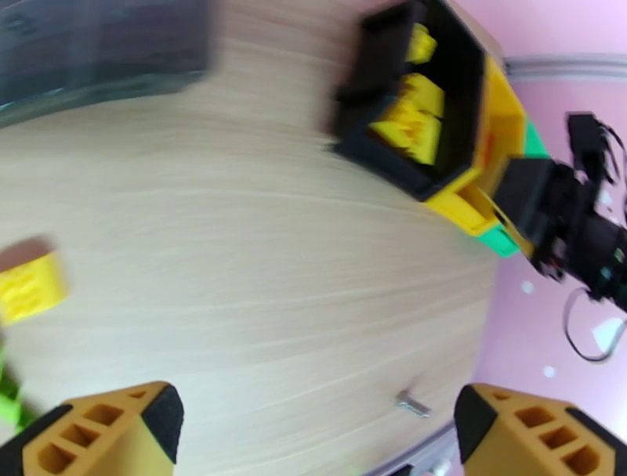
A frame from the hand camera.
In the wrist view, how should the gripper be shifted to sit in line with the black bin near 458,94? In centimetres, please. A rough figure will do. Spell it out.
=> Fifteen centimetres right / nine centimetres up.
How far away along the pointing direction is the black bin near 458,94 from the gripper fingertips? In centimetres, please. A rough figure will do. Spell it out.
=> Twenty-seven centimetres.
